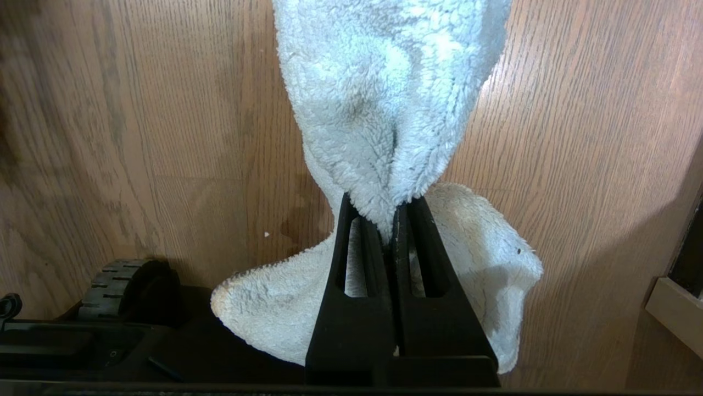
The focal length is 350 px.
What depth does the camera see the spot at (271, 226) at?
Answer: 0.521 m
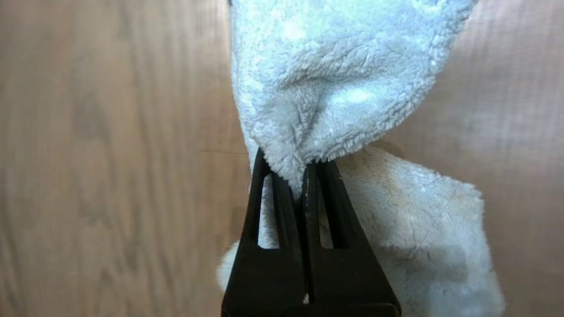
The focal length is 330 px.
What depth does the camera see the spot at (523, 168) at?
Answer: 0.179 m
